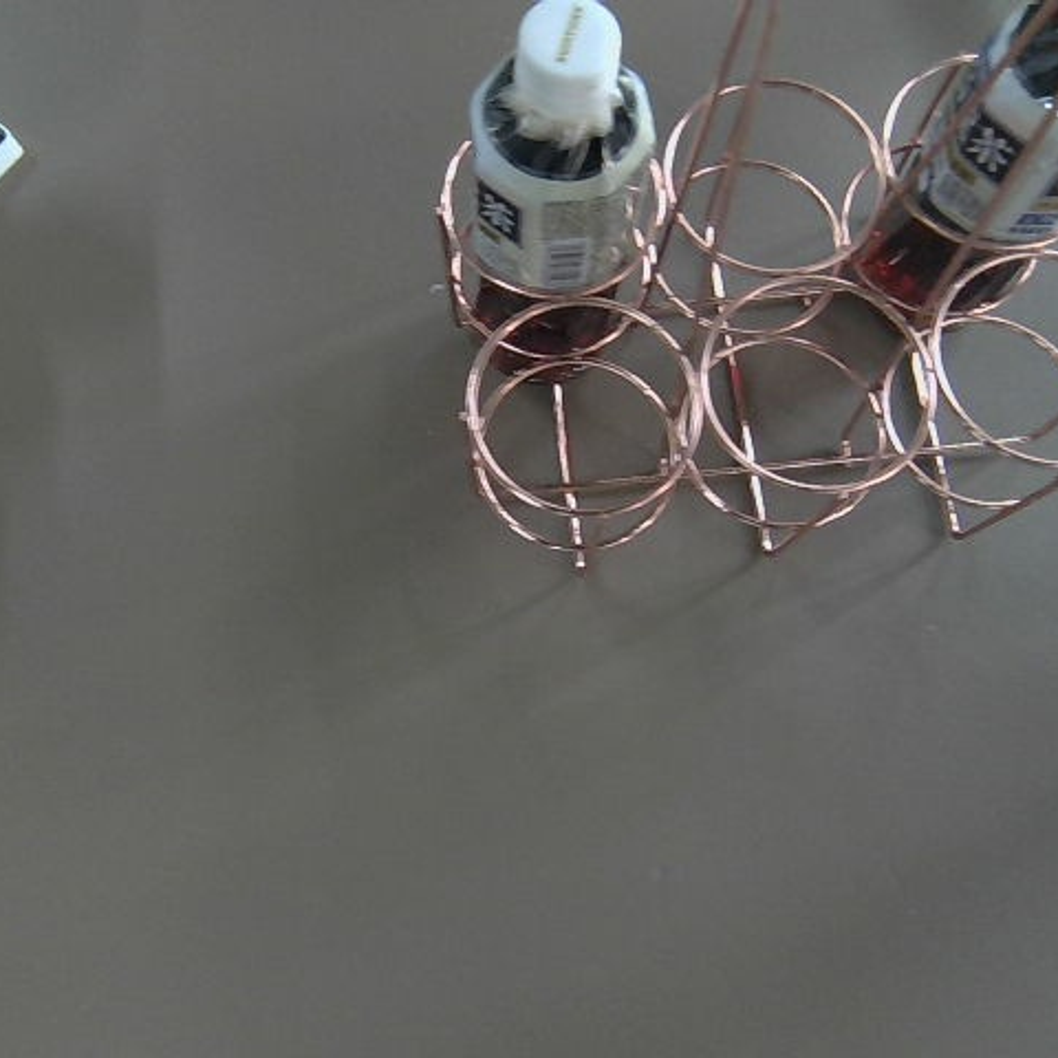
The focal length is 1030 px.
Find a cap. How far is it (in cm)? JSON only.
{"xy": [571, 38], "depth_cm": 30.3}
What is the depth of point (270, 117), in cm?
54.8
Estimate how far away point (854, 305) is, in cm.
51.0
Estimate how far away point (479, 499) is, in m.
0.492
